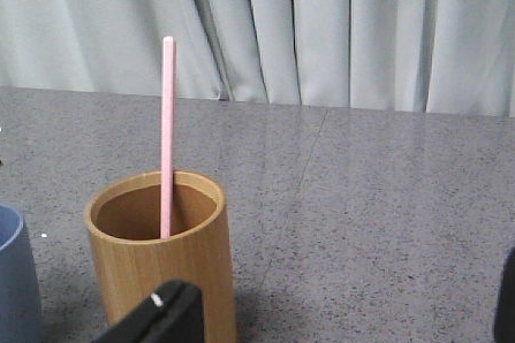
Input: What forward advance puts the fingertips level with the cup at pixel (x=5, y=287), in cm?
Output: 20.5 centimetres
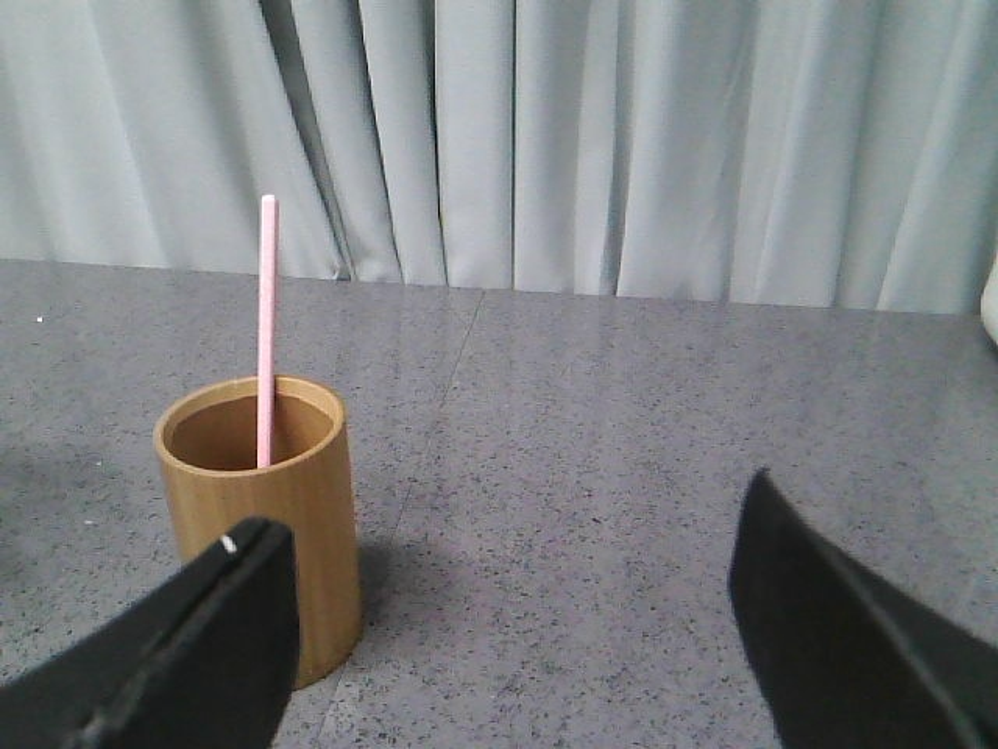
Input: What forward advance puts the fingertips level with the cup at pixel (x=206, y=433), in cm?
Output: 23.4 centimetres
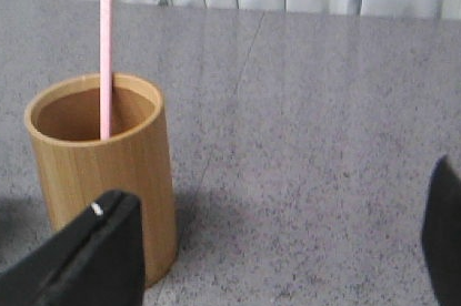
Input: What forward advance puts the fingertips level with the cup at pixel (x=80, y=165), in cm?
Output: 17.3 centimetres
